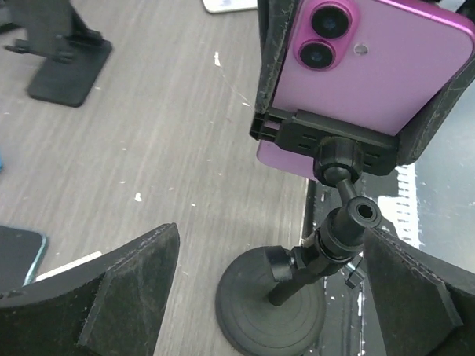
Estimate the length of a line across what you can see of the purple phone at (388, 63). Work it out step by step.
Real size ≈ 6.9 cm
Edges: (290, 41), (450, 78)
Apparent size = sqrt((450 - 290)^2 + (78 - 41)^2) = 164 px
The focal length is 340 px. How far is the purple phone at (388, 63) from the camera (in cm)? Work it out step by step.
Distance from the camera = focal length * real size / apparent size = 340 * 6.9 / 164 = 14.3 cm
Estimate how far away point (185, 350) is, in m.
0.326
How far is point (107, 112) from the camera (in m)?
0.428
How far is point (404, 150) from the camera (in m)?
0.171
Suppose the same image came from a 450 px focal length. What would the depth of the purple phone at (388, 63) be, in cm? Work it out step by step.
Distance from the camera = focal length * real size / apparent size = 450 * 6.9 / 164 = 18.9 cm
